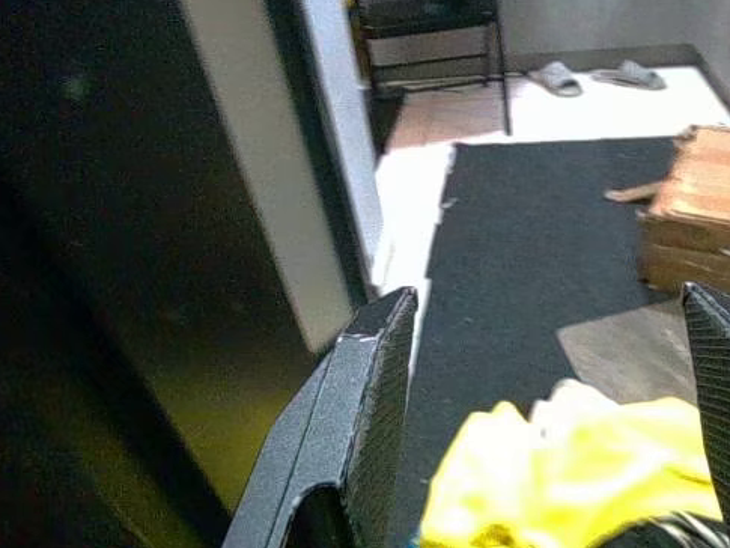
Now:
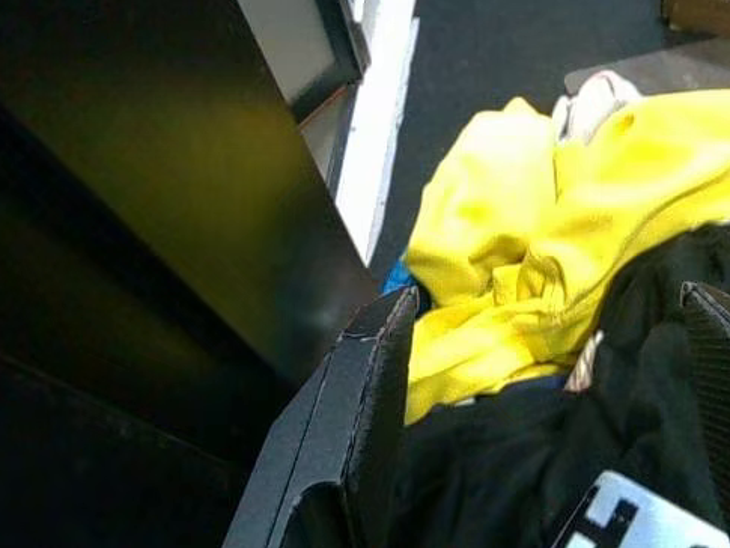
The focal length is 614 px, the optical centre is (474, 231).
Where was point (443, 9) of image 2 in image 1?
[451, 271]
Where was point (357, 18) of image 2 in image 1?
[376, 283]
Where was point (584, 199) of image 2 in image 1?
[555, 495]
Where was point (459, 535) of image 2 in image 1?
out of view
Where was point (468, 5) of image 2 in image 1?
[473, 268]
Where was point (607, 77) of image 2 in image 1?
[573, 387]
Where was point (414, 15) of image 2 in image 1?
[426, 276]
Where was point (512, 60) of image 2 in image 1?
[511, 318]
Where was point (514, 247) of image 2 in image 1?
[504, 532]
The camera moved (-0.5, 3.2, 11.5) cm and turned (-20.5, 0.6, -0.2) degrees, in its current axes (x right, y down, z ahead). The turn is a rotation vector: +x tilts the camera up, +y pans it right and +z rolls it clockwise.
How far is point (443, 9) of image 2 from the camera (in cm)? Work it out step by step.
Match in image 1: (451, 271)
Lens distortion: small
With the camera's turn undone = (451, 271) rotated by (20.5, -0.6, 0.2) degrees = (444, 46)
Parallax in y = 46 − 9 = 37 px
Pixels from centre = 46 − 231 = -185 px
Depth = (focal length × move down − pixels from centre × move ahead) ÷ parallax = (614 × 3.2 − (-185) × 11.5) ÷ 37 = (1964.8 − (-2127.5)) ÷ 37 = 4092.3 ÷ 37 = 110.6 cm
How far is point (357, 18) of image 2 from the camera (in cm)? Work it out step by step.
Match in image 1: (376, 283)
Lens distortion: small
With the camera's turn undone = (376, 283) rotated by (20.5, -0.6, 0.2) degrees = (366, 58)
Parallax in y = 58 − 18 = 40 px
Pixels from centre = 58 − 231 = -173 px
Depth = (focal length × move down − pixels from centre × move ahead) ÷ parallax = (614 × 3.2 − (-173) × 11.5) ÷ 40 = (1964.8 − (-1989.5)) ÷ 40 = 3954.3 ÷ 40 = 98.9 cm
